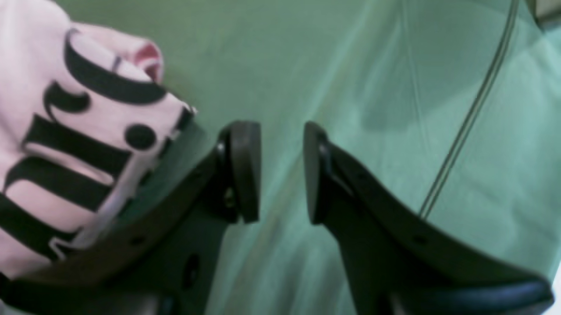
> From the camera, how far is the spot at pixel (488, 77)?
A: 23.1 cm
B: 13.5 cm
A
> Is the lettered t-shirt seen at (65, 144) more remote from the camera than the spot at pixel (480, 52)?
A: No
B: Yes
A
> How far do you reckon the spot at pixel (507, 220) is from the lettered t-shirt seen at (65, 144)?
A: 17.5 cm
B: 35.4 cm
B
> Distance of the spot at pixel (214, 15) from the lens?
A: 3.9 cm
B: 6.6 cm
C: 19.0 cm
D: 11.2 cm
C
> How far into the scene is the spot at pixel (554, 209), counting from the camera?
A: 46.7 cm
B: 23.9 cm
B
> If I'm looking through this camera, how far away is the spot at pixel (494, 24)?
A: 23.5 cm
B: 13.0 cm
A
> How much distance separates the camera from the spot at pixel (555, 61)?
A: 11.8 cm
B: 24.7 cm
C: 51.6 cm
B
